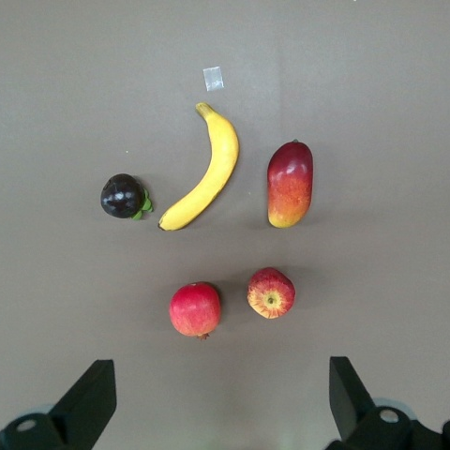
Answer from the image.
State the lateral offset of the apple seen at 270,291 with respect to the gripper tips. Report lengths in mm. Format: JSON Use signs: + is right. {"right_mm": 42}
What's the left-right and up-down distance between where the gripper is pointing and the banana seen at 193,203 in mm? Format: JSON Count right and down as positive. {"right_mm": -66, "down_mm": -67}
Tell me whether the jaws would still fall short of the red fruit seen at 195,302 once pushed 150 millimeters along their axis. Format: JSON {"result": true}
does the gripper need to shift left to line up with the red fruit seen at 195,302
Format: JSON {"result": true}
How far to go forward till I'm level with the banana seen at 193,203 in mm? Format: JSON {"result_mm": 354}
So how far away from us is the apple seen at 270,291 in this picture in mm? Format: JSON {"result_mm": 516}
